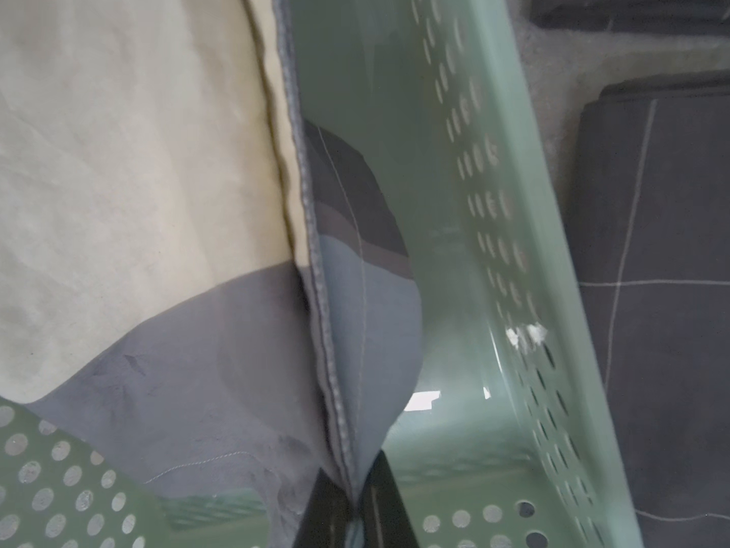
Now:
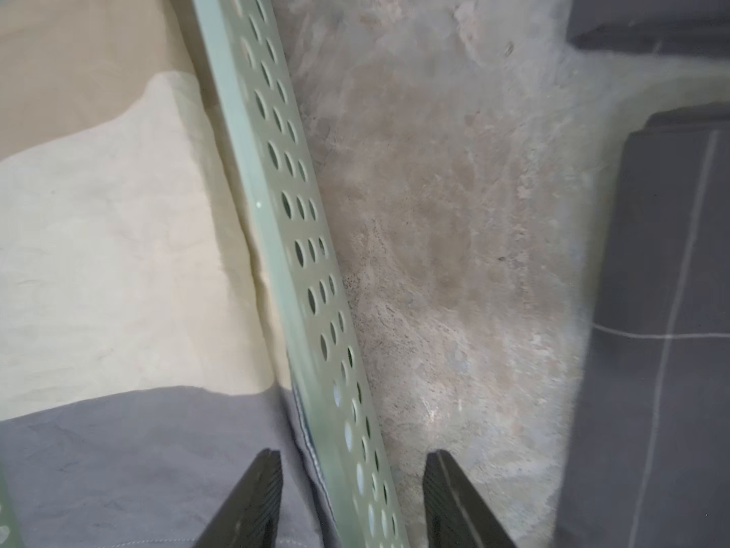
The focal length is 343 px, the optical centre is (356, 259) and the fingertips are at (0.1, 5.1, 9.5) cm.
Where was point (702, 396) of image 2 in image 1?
[647, 335]
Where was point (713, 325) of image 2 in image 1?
[654, 273]
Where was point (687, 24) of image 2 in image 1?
[637, 4]
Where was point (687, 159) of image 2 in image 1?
[632, 126]
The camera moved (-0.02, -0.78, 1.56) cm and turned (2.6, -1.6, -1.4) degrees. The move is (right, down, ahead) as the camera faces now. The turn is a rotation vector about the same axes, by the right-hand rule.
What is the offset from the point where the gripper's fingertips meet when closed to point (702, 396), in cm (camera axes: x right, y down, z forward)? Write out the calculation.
Same point in image 1: (647, 335)
Lens distortion: small
With the camera's turn undone = (647, 335) rotated by (-2.6, 1.6, 1.4) degrees = (665, 361)
Disparity in x = 665 − 702 = -37 px
Pixels from centre = 665 − 356 = 309 px
Depth = (focal length × move right − pixels from centre × move ahead) ÷ disparity = (343 × (-0.02) − 309 × 1.56) ÷ (-37) = (-6.86 − 482.04) ÷ (-37) = -488.9 ÷ (-37) = 13.2 cm
Right of the camera ≈ 13.4 cm
Down from the camera ≈ 4.9 cm
Offset = (right, down, depth) − fingertips = (13.4, 4.9, 13.2) − (0.1, 5.1, 9.5) = (13.3, -0.2, 3.7) cm
Between the fingers? no
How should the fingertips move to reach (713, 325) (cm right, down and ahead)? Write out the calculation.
Same point in image 1: (654, 273)
Lens distortion: small
With the camera's turn undone = (654, 273) rotated by (-2.6, 1.6, 1.4) degrees = (672, 297)
Disparity in x = 672 − 713 = -41 px
Pixels from centre = 672 − 356 = 316 px
Depth = (focal length × move right − pixels from centre × move ahead) ÷ disparity = (343 × (-0.02) − 316 × 1.56) ÷ (-41) = (-6.86 − 492.96) ÷ (-41) = -499.82 ÷ (-41) = 12.2 cm
Right of the camera = (x − centre x) × depth ÷ focal length = (713 − 356) × 12.2 ÷ 343 = 12.7 cm
Down from the camera = (y − centre y) × depth ÷ focal length = (325 − 259) × 12.2 ÷ 343 = 2.3 cm
Offset = (right, down, depth) − fingertips = (12.7, 2.3, 12.2) − (0.1, 5.1, 9.5) = (12.6, -2.8, 2.7) cm
Between the fingers? no
